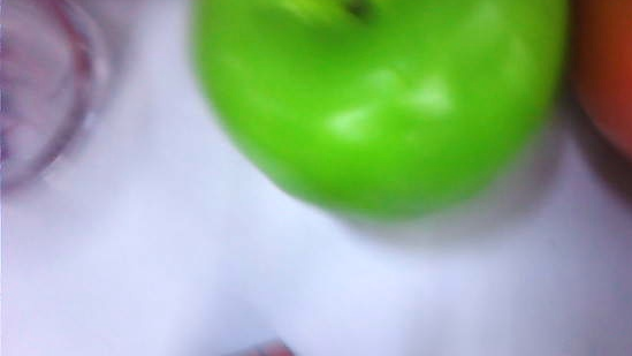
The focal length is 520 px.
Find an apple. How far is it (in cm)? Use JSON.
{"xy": [380, 67], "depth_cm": 9.3}
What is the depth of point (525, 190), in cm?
15.3
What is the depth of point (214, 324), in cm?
16.3
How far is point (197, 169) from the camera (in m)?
0.171
